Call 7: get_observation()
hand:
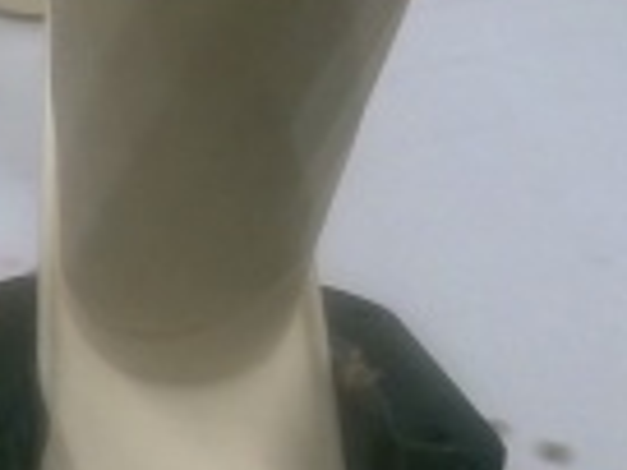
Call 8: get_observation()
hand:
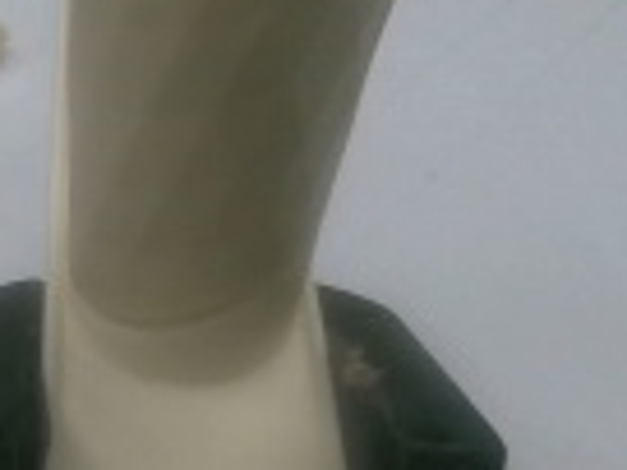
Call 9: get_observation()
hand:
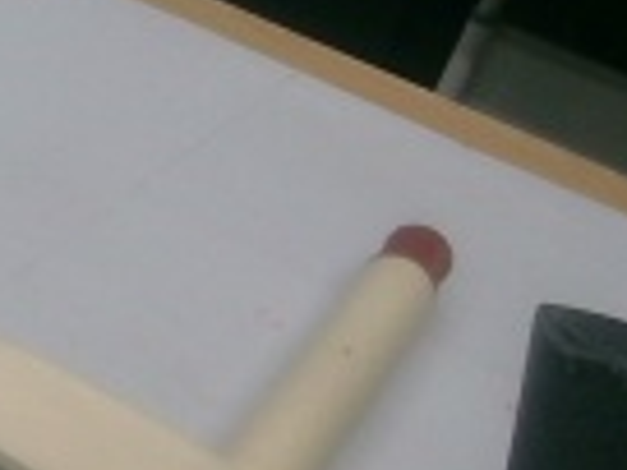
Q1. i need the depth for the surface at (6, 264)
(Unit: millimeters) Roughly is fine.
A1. The surface at (6, 264) sits 277 mm from the camera.

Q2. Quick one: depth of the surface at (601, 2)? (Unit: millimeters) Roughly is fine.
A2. Along the camera's viewing axis, the surface at (601, 2) is 1675 mm out.

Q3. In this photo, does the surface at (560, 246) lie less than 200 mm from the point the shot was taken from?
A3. nope

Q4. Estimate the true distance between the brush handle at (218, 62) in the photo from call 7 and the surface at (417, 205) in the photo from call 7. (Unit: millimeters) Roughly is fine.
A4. The surface at (417, 205) in the photo from call 7 lies at a distance from the brush handle at (218, 62) in the photo from call 7 of about 242 mm.

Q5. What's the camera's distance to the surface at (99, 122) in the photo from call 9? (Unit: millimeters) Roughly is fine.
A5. The camera is separated from the surface at (99, 122) in the photo from call 9 by 366 mm.

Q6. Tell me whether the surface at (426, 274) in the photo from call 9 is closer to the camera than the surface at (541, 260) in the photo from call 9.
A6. yep

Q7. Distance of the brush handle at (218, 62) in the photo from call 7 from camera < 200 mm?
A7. yep

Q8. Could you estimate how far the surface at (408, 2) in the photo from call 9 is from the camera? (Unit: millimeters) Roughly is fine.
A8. The estimated depth of the surface at (408, 2) in the photo from call 9 from the camera is 1845 mm.

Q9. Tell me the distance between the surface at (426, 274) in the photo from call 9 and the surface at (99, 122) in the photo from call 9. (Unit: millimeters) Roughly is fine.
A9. As the crow flies, the surface at (426, 274) in the photo from call 9 to the surface at (99, 122) in the photo from call 9 is 133 mm.

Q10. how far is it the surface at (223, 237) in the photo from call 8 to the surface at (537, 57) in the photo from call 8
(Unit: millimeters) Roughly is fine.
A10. In the real scene, the surface at (223, 237) in the photo from call 8 and the surface at (537, 57) in the photo from call 8 are separated by 294 mm, point to point.

